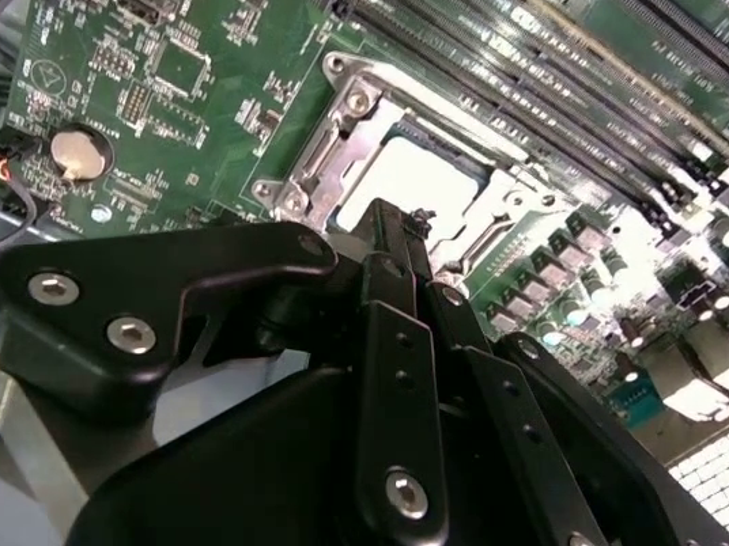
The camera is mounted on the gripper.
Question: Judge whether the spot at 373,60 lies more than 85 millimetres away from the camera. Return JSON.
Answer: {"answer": true}

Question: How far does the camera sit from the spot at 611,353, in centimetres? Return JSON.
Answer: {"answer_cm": 25.3}

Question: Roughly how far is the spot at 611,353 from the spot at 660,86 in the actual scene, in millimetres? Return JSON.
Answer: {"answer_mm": 125}

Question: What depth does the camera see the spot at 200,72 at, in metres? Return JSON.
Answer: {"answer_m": 0.183}

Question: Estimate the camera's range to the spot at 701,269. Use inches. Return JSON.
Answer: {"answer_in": 8.7}

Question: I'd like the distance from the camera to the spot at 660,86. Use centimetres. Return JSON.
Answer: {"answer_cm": 18.0}

